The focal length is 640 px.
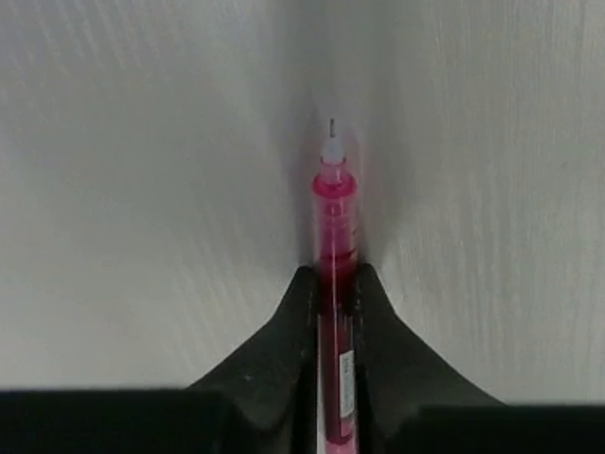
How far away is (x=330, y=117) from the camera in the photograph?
0.12 metres

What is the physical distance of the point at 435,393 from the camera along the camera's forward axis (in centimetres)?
7.7

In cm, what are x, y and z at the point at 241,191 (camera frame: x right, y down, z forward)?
(-1.3, -0.8, 13.8)

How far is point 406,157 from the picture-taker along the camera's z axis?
12.5 cm

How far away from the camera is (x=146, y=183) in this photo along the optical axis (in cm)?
14.0

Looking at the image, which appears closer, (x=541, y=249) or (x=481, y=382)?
(x=541, y=249)

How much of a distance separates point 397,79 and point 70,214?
0.08m

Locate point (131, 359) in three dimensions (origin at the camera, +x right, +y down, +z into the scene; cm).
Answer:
(-4.9, 3.9, 19.0)

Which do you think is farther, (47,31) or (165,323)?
(165,323)

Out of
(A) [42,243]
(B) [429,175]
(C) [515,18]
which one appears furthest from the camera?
(A) [42,243]

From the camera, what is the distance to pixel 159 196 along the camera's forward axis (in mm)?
142

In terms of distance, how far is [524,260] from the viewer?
0.458ft

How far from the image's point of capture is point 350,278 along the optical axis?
137 mm

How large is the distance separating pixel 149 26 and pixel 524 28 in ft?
0.22

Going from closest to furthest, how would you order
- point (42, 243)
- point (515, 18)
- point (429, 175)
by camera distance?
1. point (515, 18)
2. point (429, 175)
3. point (42, 243)

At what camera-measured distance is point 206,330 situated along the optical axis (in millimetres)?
174

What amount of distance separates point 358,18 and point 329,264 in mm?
55

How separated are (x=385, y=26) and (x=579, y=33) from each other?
3.3cm

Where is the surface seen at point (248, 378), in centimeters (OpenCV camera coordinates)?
(-0.7, 2.0, 8.4)

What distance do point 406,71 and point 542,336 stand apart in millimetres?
83

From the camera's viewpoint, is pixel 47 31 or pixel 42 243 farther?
pixel 42 243

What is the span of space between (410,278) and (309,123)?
4.8 centimetres

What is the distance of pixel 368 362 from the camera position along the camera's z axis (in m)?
0.09
